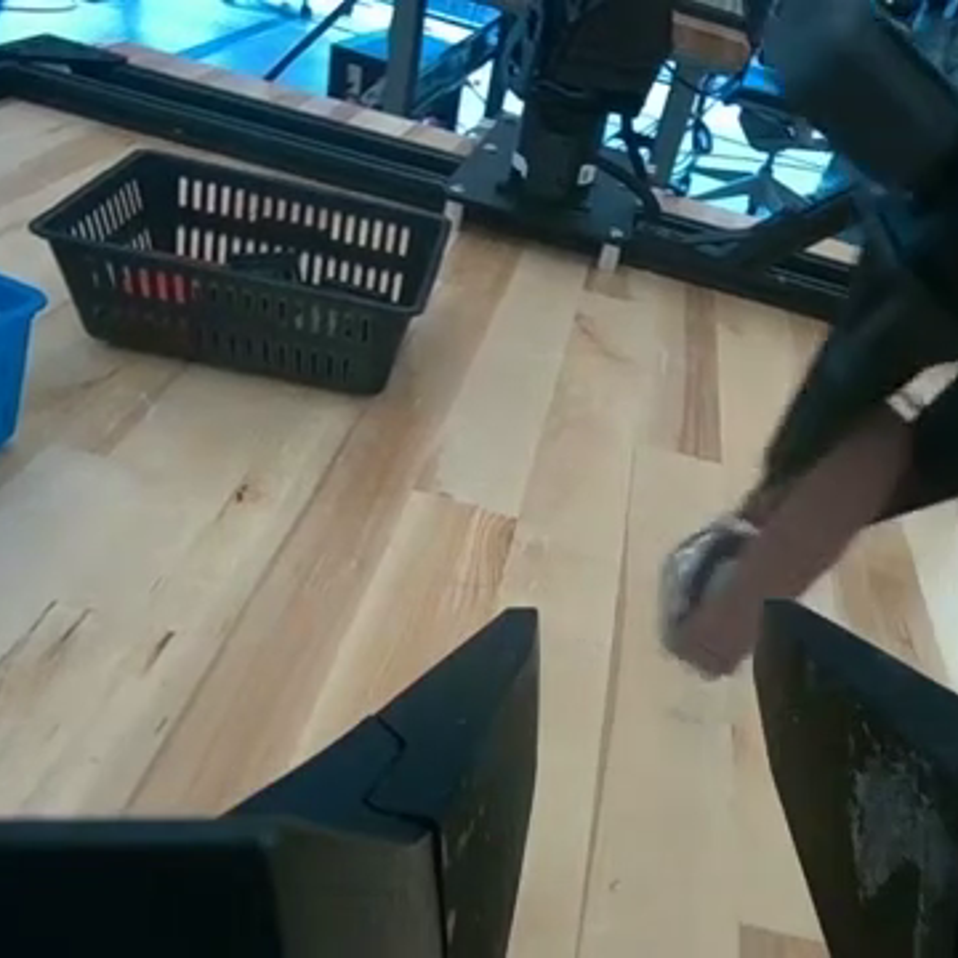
7 cm of clearance, enough for the black basket? Answer yes or no.
No
